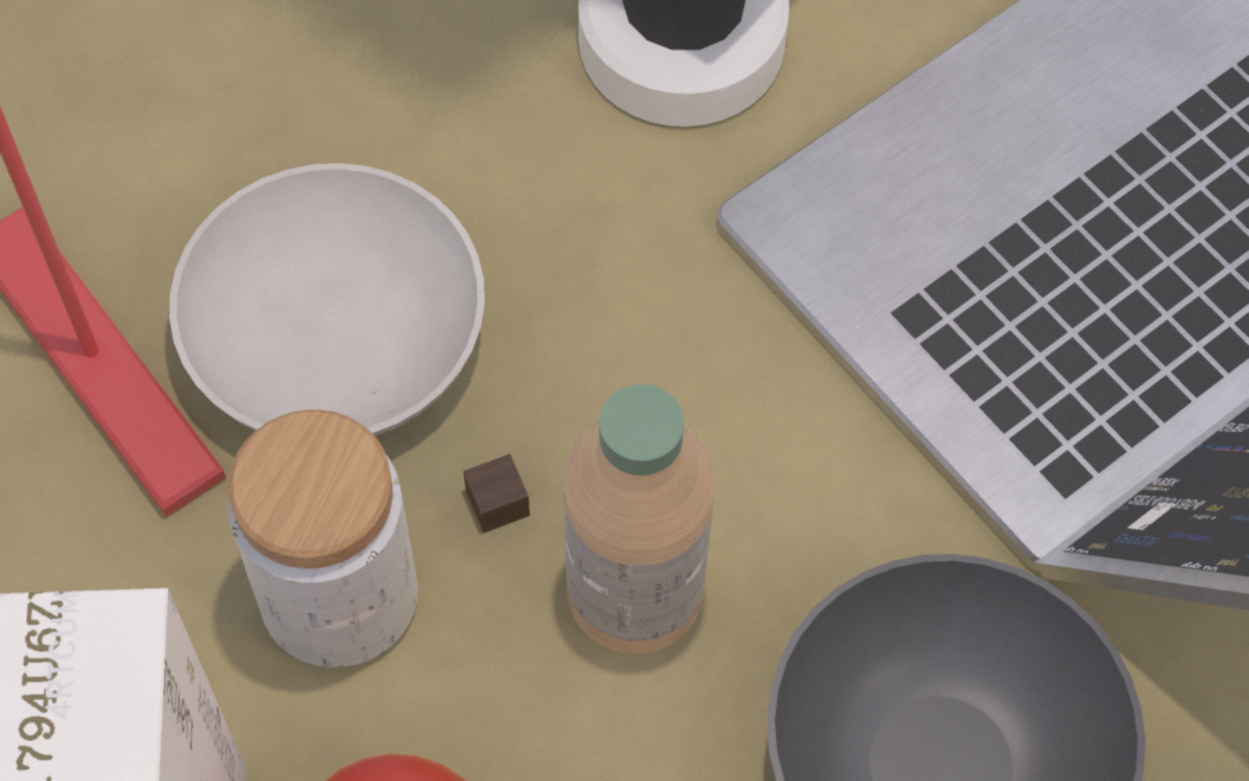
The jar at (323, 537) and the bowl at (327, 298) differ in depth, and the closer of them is the jar.
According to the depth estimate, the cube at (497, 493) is nine hundred ninety-nine millimetres from the camera.
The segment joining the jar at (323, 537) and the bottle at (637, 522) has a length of one hundred fifteen millimetres.
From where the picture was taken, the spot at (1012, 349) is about one thousand thirty-nine millimetres away.
